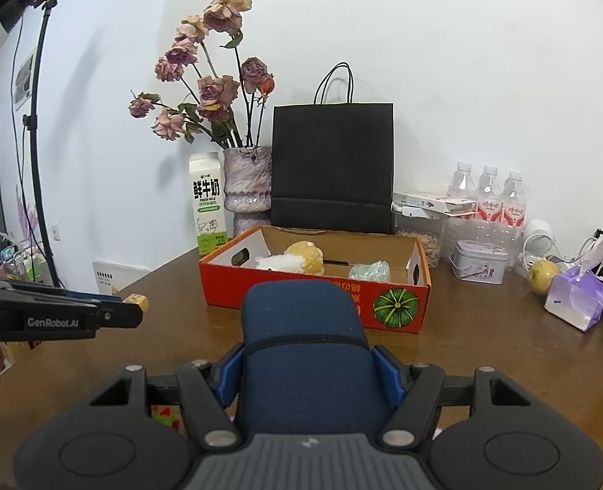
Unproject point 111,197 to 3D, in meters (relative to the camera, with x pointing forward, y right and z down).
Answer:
(0.989, -0.726, -0.200)

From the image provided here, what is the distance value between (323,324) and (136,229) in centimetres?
104.9

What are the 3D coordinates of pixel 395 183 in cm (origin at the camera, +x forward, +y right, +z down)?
(65.9, 21.2, -14.3)

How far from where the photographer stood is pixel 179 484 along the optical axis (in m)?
0.037

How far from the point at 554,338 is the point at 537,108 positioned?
508mm

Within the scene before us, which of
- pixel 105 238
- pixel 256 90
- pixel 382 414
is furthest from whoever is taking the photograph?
pixel 105 238

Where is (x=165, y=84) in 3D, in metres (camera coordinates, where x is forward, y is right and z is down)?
(0.782, -0.423, -0.512)

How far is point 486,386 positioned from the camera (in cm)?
6.7

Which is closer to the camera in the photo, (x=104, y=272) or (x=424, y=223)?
(x=424, y=223)

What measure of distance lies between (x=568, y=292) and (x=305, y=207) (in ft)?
1.762

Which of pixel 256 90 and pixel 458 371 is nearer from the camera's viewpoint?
pixel 458 371

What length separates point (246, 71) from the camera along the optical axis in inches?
19.83

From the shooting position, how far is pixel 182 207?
2.900 feet

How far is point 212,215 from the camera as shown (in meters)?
0.670

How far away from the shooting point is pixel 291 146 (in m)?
0.606

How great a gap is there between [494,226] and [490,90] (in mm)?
312

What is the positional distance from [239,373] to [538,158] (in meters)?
0.740

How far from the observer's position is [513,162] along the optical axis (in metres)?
0.542

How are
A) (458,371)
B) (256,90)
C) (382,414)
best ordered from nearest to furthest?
(382,414)
(458,371)
(256,90)

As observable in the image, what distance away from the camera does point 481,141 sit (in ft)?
1.834

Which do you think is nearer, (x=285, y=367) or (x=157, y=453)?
(x=157, y=453)

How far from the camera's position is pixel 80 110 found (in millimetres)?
930

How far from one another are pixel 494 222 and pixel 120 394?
0.679m
